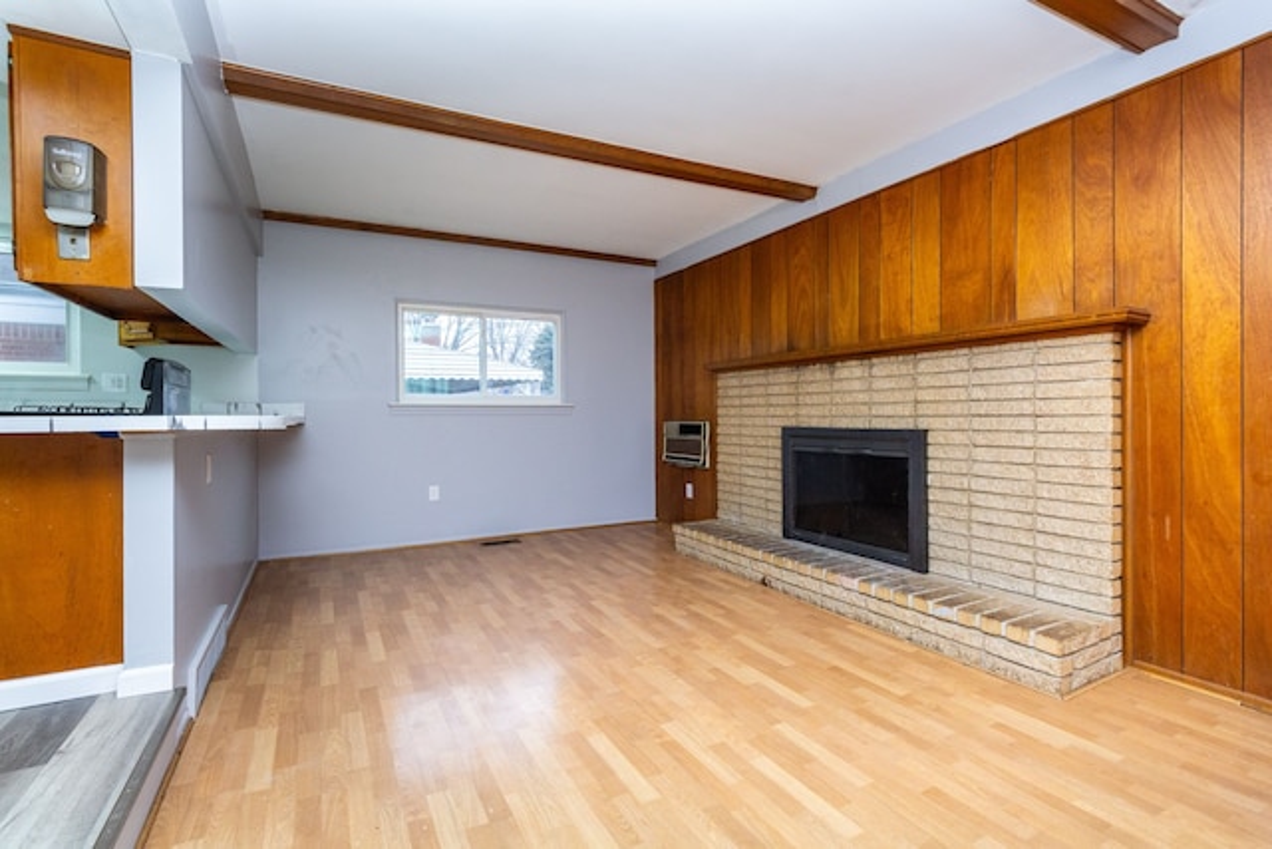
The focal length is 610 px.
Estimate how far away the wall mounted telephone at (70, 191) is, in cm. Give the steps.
Opposite edges: (75, 138), (73, 260)
Real span parallel to the image plane ≈ 33.7 cm
Span in pixels = sqrt((75 - 73)^2 + (260 - 138)^2) = 122 px
Depth = focal length * real span / span in pixels = 610 * 33.7 / 122 = 168.5 cm
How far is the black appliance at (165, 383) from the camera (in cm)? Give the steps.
Opposite edges: (165, 358), (165, 415)
Real span parallel to the image plane ≈ 21.6 cm
Span in pixels = 415 - 358 = 57 px
Depth = focal length * real span / span in pixels = 610 * 21.6 / 57 = 231.2 cm
